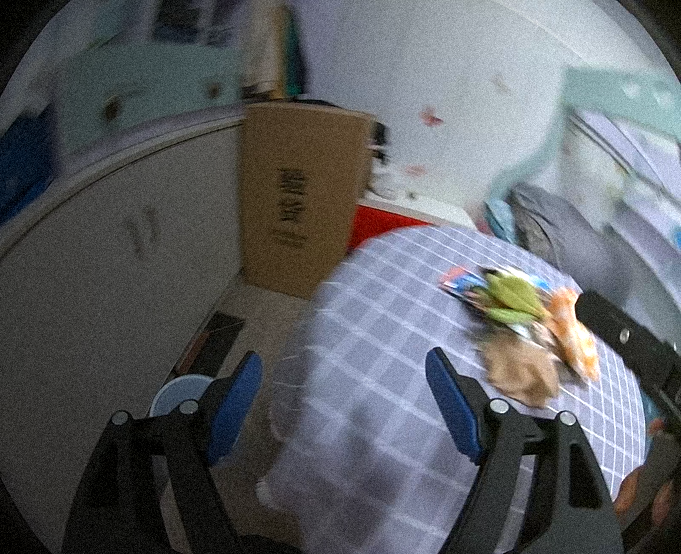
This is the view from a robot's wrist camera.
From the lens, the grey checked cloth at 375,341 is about 22.4 centimetres away.
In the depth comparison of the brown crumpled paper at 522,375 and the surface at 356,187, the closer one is the brown crumpled paper at 522,375.
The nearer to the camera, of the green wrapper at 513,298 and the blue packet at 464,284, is the green wrapper.
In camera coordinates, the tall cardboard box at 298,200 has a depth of 92.8 centimetres.
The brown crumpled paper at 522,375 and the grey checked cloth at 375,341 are 14.2 centimetres apart.
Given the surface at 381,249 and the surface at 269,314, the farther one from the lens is the surface at 269,314.
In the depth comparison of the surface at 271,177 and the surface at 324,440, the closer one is the surface at 324,440.
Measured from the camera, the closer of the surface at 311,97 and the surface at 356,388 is the surface at 356,388.
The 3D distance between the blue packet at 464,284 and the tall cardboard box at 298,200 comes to 77.2 centimetres.
